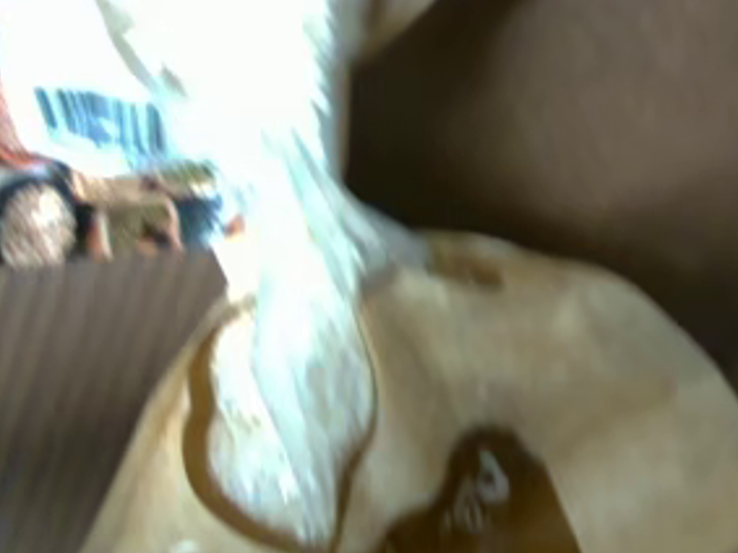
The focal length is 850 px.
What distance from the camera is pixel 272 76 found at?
131 millimetres

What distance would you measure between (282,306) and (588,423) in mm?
78

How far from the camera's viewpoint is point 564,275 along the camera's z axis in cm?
17.3

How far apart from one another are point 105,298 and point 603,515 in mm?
127

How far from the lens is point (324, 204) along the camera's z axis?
14.2cm

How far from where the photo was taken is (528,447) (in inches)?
7.59

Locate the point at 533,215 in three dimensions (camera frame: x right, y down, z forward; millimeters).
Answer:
(38, -14, 192)

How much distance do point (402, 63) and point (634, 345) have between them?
3.15 inches

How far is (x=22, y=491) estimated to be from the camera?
23.8cm

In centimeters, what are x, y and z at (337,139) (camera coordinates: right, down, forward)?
(-0.5, -2.2, 13.5)

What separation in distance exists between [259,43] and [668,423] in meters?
0.120

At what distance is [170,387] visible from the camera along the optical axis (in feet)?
0.610

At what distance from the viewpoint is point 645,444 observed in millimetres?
183

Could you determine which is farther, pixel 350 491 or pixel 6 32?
pixel 350 491

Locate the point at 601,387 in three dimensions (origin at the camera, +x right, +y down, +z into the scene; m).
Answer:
(0.052, 0.025, 0.189)

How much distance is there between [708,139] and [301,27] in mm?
101

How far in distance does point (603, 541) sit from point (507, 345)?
0.151ft

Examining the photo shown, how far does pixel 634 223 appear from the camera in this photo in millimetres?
191

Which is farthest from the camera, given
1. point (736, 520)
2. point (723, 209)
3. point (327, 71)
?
point (723, 209)

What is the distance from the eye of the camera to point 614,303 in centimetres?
18.1

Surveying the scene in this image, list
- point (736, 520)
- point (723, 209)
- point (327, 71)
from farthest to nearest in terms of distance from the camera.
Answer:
point (723, 209) → point (736, 520) → point (327, 71)

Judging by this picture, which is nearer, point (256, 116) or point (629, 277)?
point (256, 116)

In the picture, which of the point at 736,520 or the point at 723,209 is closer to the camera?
the point at 736,520
